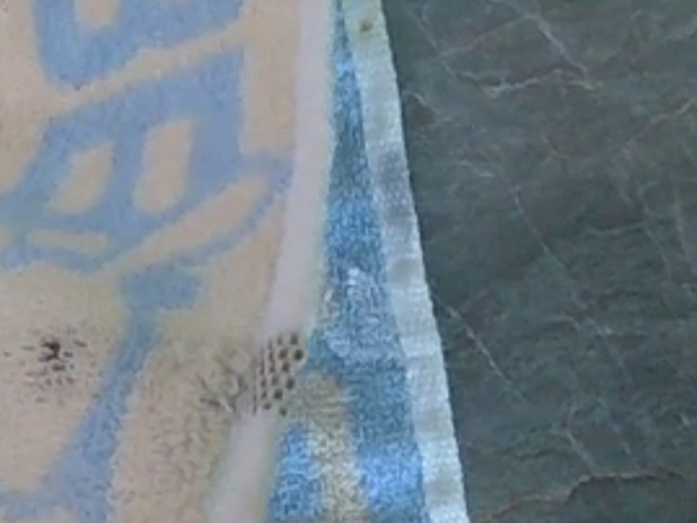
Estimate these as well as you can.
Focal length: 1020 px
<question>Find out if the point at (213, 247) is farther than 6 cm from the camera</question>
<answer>yes</answer>
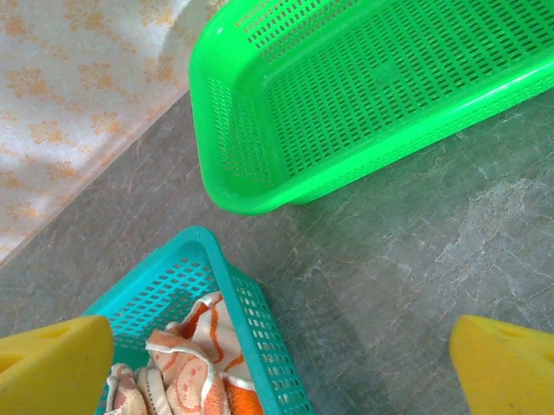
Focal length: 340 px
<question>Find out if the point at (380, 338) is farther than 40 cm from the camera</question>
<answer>no</answer>
